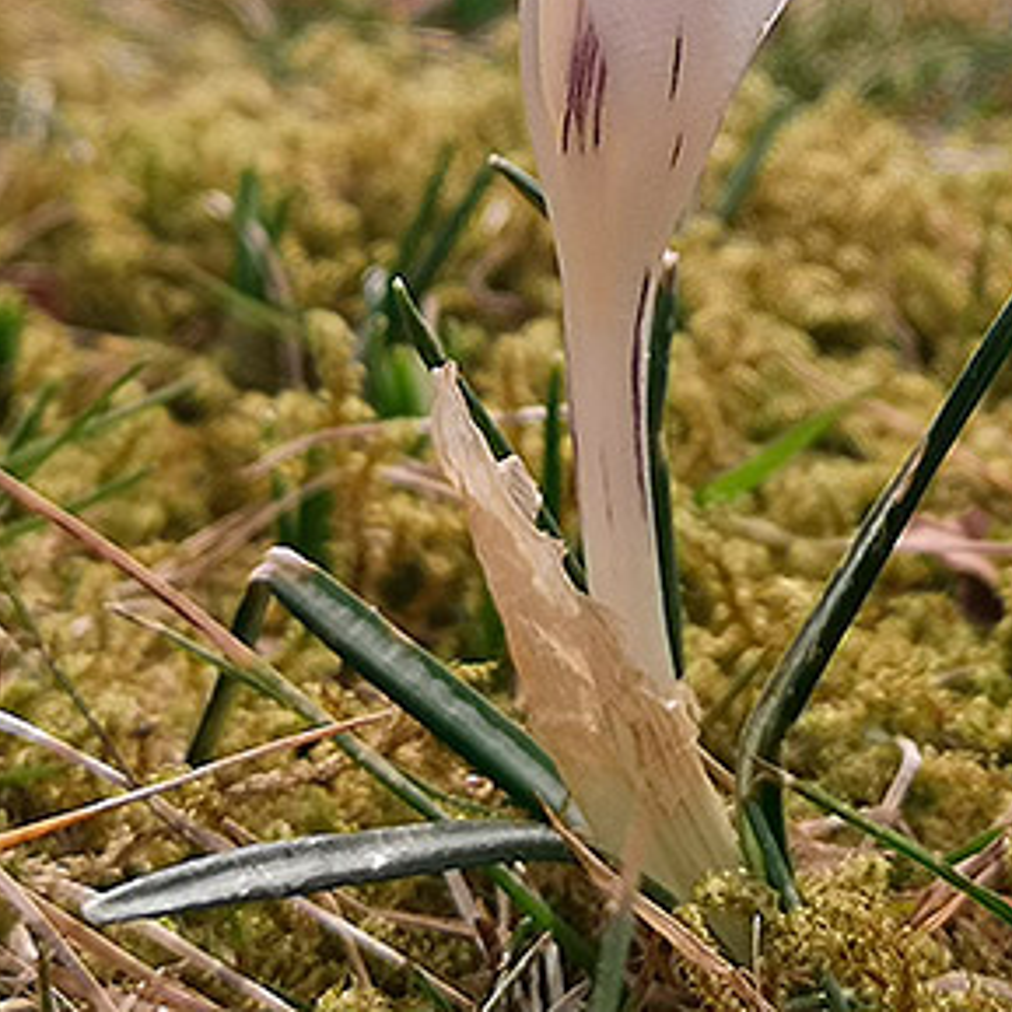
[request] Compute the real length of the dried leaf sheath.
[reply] It comes to about 3.9 centimetres.
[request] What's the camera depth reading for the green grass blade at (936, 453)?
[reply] Estimated at 23.1 centimetres.
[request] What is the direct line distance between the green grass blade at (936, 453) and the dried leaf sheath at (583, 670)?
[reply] 2.8 centimetres or so.
